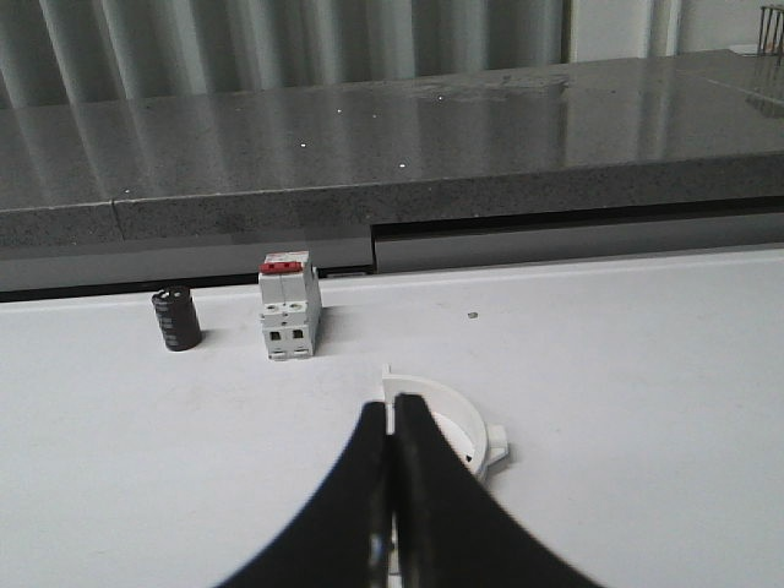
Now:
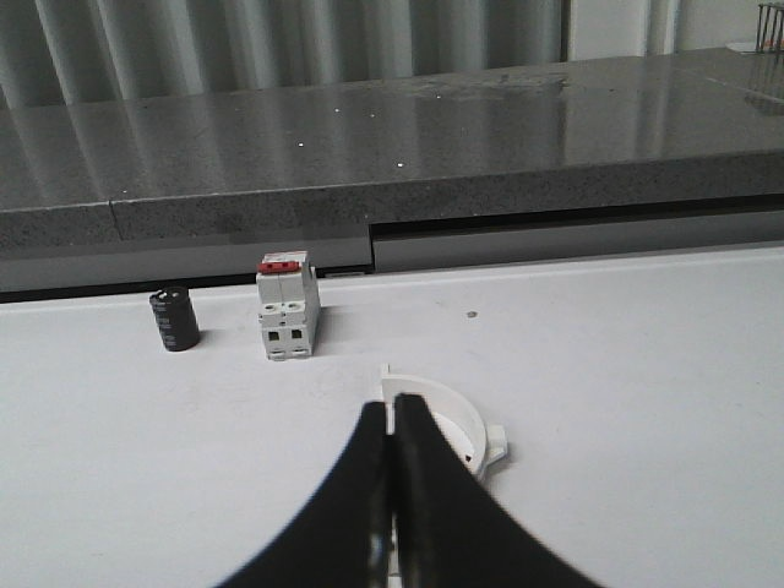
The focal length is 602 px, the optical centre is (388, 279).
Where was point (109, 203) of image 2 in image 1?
[112, 203]
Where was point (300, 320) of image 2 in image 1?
[302, 320]
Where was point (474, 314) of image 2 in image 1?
[475, 314]
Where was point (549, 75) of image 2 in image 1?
[550, 76]
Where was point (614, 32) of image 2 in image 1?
[616, 34]
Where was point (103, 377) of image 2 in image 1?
[105, 376]
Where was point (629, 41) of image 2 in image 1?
[630, 42]
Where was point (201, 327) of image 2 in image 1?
[203, 327]
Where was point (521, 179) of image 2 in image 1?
[522, 180]
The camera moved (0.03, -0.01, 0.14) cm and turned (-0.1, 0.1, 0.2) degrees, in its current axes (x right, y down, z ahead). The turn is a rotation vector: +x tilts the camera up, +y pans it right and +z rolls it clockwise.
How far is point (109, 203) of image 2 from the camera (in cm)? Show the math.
Match in image 1: (112, 203)
Lens distortion: small
With the camera's turn undone = (112, 203) rotated by (0.1, -0.1, -0.2) degrees = (110, 203)
Parallax in x = 110 - 109 = 1 px, too small to triangulate
Depth by eye ~ 54.9 cm
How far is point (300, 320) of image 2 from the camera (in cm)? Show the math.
Match in image 1: (302, 320)
Lens distortion: small
With the camera's turn undone = (302, 320) rotated by (0.1, -0.1, -0.2) degrees = (301, 319)
Parallax in x = 301 - 300 = 1 px, too small to triangulate
Depth by eye ~ 46.1 cm
